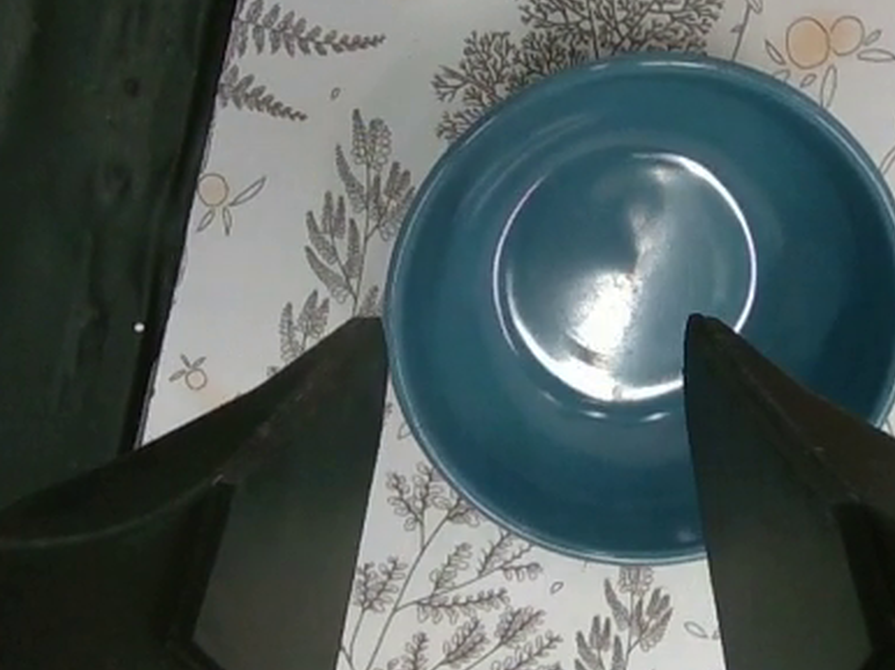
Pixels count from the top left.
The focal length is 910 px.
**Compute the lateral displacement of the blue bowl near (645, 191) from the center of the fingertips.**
Right: 2.7 centimeters

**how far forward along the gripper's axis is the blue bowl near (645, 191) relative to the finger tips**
7.2 centimeters

